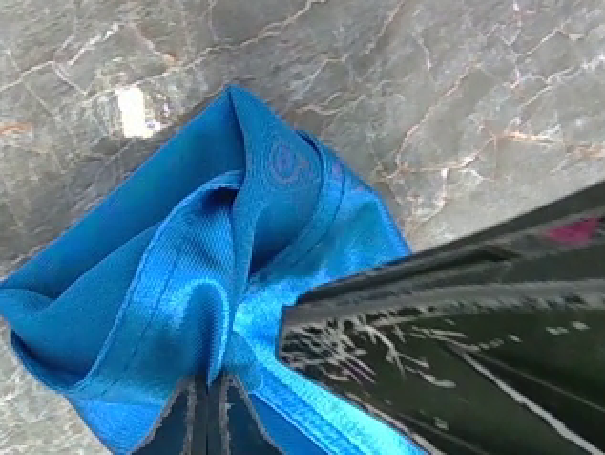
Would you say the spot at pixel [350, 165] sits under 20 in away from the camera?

yes

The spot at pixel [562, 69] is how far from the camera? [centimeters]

roughly 21.0 cm

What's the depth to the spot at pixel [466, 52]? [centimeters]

roughly 19.5 cm

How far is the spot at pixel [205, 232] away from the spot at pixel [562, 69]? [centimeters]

roughly 11.9 cm

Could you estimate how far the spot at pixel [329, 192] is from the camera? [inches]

roughly 6.1 in

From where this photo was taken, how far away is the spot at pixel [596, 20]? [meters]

roughly 0.211 m

